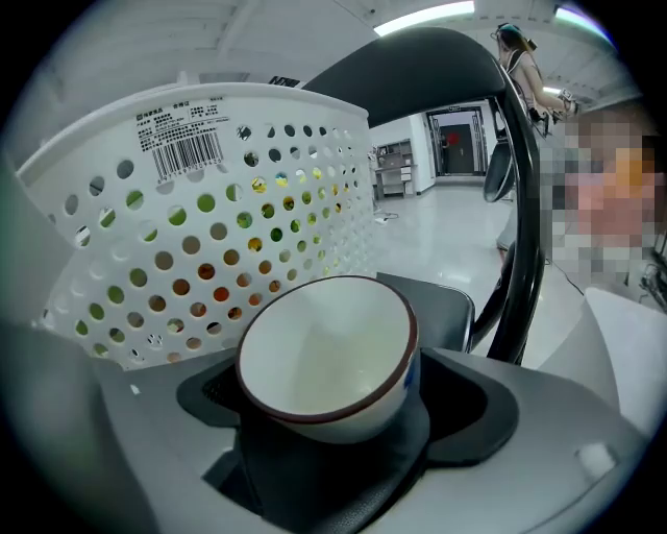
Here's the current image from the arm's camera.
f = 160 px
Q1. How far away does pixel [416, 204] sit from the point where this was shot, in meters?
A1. It's about 2.452 meters away.

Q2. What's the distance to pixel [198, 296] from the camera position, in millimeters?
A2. Roughly 68 millimeters.

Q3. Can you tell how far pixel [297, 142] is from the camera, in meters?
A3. Somewhere near 0.083 meters.

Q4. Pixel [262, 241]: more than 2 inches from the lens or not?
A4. yes

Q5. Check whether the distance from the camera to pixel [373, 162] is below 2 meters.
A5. no

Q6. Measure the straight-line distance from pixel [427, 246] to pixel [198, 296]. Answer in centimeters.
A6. Approximately 137.7 centimeters.

